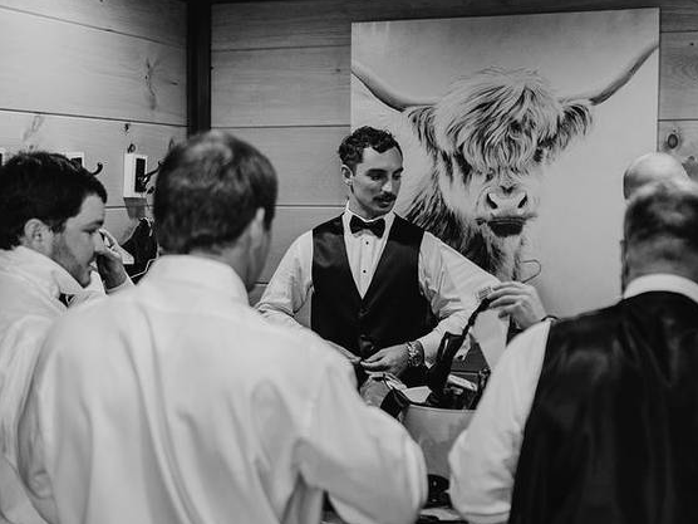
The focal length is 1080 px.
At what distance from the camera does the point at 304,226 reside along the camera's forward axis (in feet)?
15.3

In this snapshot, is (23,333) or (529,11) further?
(529,11)

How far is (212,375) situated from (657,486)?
74 cm

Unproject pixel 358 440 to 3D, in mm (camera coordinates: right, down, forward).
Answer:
(15, 287, 1730)

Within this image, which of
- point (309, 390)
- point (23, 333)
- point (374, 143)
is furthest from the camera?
point (374, 143)

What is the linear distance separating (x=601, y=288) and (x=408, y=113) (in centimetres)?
105

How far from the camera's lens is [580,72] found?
4.15 m

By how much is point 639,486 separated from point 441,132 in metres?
2.75

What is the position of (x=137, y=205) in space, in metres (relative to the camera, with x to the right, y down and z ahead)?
(-0.84, -0.22, 4.28)

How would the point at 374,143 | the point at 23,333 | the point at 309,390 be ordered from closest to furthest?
the point at 309,390 → the point at 23,333 → the point at 374,143

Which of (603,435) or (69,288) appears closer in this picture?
(603,435)

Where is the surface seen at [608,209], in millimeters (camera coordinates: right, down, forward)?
(1009, -205, 4169)

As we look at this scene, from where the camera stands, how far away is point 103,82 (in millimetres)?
4077

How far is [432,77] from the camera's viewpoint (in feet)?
14.3

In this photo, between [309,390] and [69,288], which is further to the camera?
[69,288]

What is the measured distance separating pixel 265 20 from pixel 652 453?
332cm

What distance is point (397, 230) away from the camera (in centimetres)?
426

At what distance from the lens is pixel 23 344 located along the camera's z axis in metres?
2.42

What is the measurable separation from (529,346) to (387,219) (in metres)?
2.38

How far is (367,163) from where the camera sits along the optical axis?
412 centimetres

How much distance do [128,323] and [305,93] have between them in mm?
2923

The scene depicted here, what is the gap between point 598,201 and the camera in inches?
164

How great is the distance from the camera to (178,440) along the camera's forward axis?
5.76 feet
